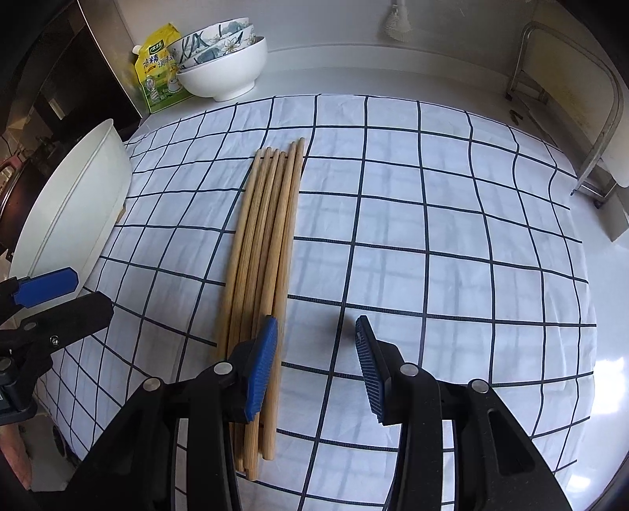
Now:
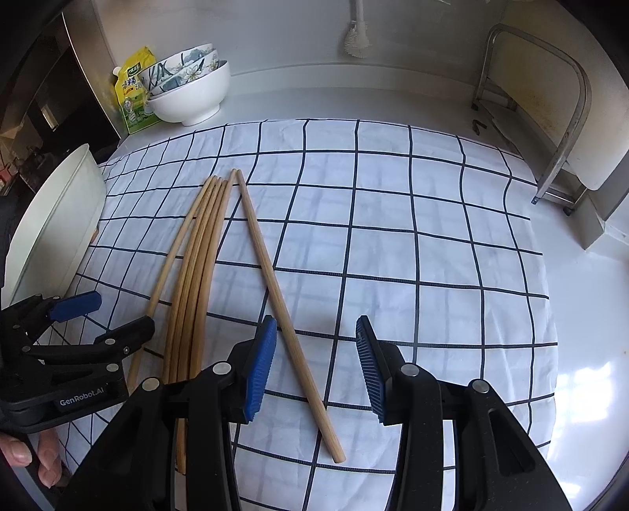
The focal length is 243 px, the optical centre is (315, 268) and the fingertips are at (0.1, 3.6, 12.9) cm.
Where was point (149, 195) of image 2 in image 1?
[187, 169]
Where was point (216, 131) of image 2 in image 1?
[263, 103]
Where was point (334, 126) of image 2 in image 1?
[395, 104]
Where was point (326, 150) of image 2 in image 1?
[387, 127]
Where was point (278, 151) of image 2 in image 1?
[337, 126]
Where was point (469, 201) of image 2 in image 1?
[522, 188]
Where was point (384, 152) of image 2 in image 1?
[446, 134]
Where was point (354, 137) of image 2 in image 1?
[416, 117]
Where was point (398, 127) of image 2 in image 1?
[457, 111]
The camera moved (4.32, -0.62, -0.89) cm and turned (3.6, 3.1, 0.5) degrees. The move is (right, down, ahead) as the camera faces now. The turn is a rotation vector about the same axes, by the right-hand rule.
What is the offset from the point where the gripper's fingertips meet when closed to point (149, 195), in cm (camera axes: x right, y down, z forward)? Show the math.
Match in image 1: (187, 169)
Lens distortion: too large to triangulate
Estimated depth ~ 21.6 cm
Right of the camera ~ -18.7 cm
Down from the camera ~ -8.2 cm
From the fingertips = (right, down, depth) - fingertips = (-18.7, -8.2, 21.6) - (0.1, 3.6, 12.9) = (-18.8, -11.8, 8.7) cm
Between the fingers? no
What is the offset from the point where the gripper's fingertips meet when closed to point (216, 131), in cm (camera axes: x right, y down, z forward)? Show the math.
Match in image 1: (263, 103)
Lens distortion: too large to triangulate
Estimated depth ~ 22.1 cm
Right of the camera ~ -11.0 cm
Down from the camera ~ -15.1 cm
From the fingertips = (right, down, depth) - fingertips = (-11.0, -15.1, 22.1) - (0.1, 3.6, 12.9) = (-11.1, -18.7, 9.2) cm
Between the fingers? no
